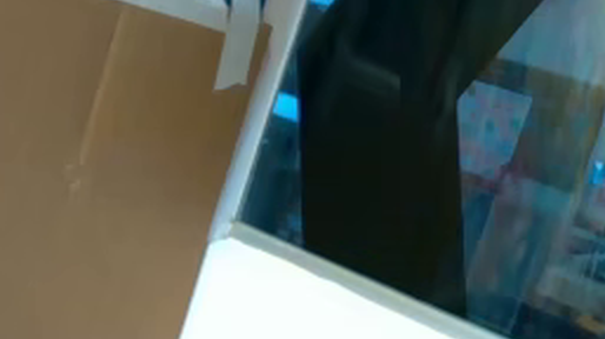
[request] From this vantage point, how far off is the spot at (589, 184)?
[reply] 72.1 centimetres
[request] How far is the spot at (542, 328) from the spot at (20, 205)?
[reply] 49.1 centimetres
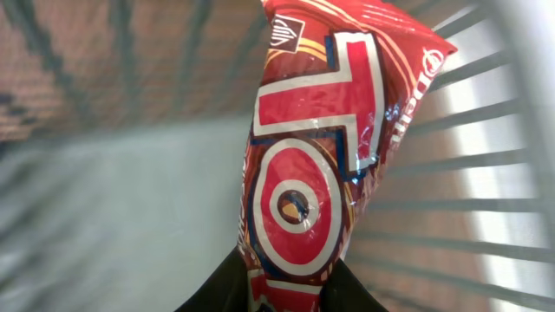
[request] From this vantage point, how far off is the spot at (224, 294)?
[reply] 6.2 centimetres
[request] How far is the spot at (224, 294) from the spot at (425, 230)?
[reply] 26.0 centimetres
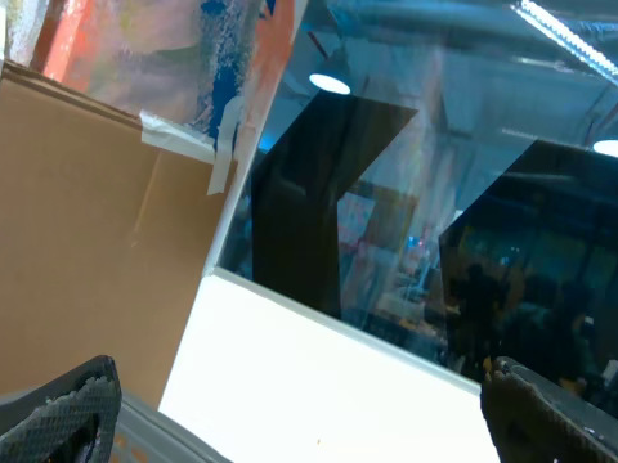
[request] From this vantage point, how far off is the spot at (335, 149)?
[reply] 83.5 centimetres
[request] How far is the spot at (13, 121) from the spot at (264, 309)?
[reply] 53.6 centimetres
